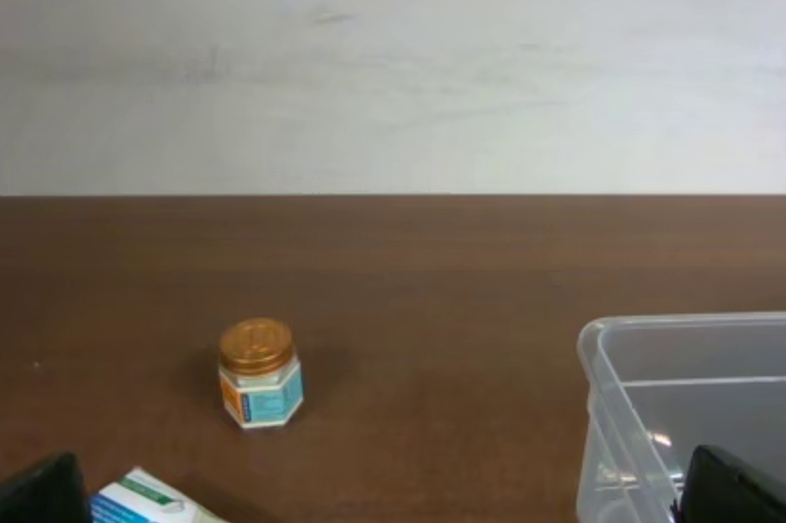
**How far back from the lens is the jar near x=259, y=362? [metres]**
0.324

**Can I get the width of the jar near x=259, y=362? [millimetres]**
42

